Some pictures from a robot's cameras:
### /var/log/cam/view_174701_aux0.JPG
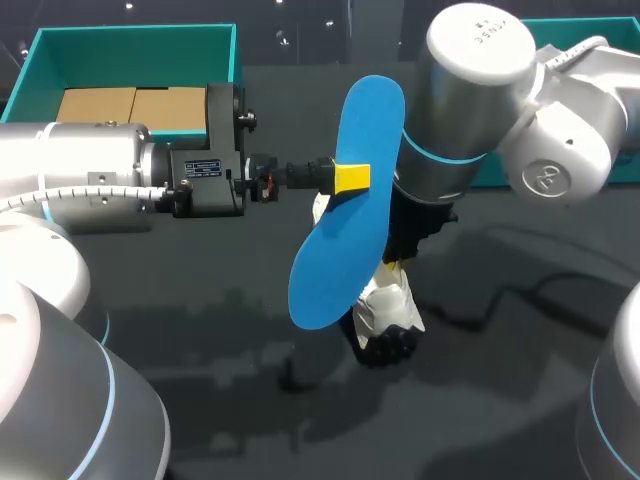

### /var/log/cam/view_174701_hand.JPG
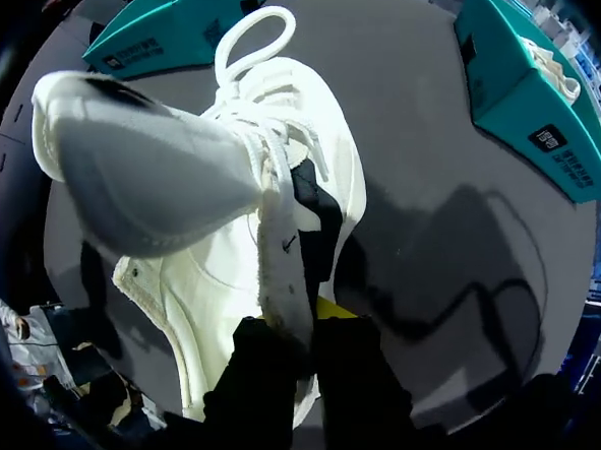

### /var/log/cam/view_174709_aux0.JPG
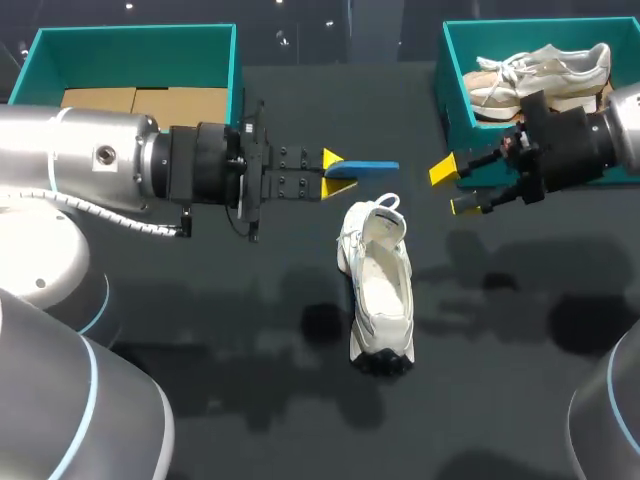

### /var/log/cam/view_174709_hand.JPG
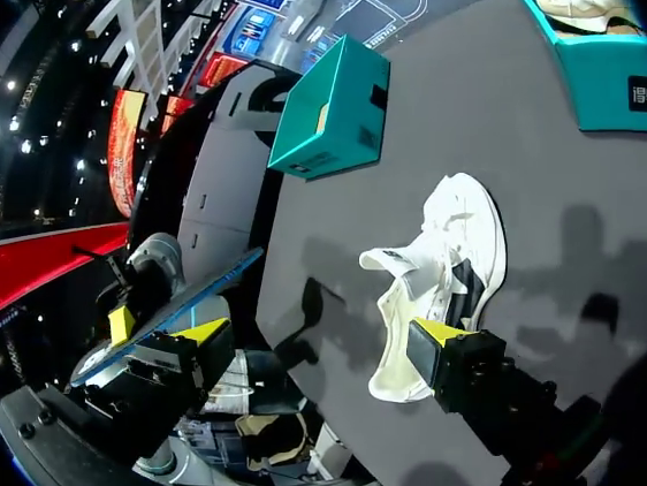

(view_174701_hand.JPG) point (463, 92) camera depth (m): 0.20
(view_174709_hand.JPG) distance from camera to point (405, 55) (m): 0.43
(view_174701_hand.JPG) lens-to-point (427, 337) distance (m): 0.19
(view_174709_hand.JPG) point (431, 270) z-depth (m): 0.20
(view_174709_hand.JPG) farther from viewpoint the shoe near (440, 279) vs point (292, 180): point (292, 180)
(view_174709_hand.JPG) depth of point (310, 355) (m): 0.59
